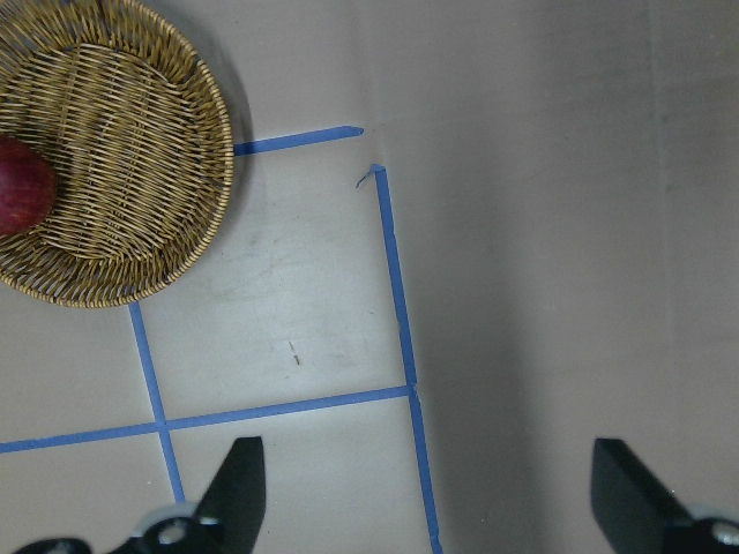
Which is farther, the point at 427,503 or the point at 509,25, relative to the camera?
the point at 427,503

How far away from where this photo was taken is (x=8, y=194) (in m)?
0.39

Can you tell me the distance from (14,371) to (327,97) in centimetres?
37.3

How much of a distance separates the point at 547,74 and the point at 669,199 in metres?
0.15

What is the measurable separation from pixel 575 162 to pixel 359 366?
0.26 metres

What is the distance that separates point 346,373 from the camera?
1.604ft

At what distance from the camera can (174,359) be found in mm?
486

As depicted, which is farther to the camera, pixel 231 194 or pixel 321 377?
pixel 321 377

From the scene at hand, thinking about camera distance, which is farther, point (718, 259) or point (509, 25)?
point (718, 259)

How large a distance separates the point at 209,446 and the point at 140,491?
0.08 m

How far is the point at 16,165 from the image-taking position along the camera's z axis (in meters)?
0.39

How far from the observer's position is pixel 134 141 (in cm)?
44.0

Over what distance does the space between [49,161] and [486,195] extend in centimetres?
36.3

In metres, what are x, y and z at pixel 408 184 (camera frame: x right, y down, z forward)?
(0.024, -0.079, 0.457)

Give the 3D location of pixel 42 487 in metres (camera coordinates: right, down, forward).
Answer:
(-0.322, 0.201, 0.511)

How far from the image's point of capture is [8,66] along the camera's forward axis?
0.42 m

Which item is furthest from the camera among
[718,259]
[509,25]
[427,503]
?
[427,503]

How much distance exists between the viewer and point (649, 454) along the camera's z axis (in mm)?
508

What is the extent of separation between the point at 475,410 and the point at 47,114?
17.42 inches

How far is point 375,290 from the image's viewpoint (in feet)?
1.56

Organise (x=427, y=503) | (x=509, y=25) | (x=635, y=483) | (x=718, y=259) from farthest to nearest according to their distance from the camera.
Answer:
(x=427, y=503), (x=718, y=259), (x=509, y=25), (x=635, y=483)

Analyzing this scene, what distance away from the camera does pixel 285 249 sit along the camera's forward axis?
46.7 centimetres

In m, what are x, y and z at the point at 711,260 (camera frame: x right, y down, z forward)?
(0.291, -0.015, 0.471)
